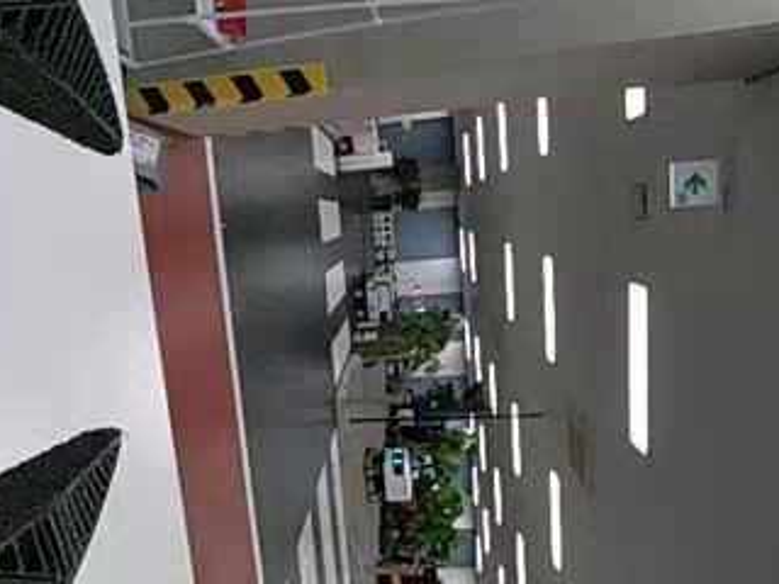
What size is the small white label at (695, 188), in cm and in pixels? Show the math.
Physical size ≈ 23.3 cm
Opposite edges: (693, 160), (697, 206)
Apparent size = √((697 - 693)² + (206 - 160)²) = 46 px
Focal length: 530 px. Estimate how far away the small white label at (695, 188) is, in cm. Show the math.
Depth = focal length · physical size / apparent size = 530 · 23.3 / 46 = 268.5 cm
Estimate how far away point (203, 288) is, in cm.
294.2
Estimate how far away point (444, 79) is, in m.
2.034
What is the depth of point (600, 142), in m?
4.347
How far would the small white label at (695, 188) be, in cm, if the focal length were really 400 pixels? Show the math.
Depth = focal length · physical size / apparent size = 400 · 23.3 / 46 = 202.6 cm
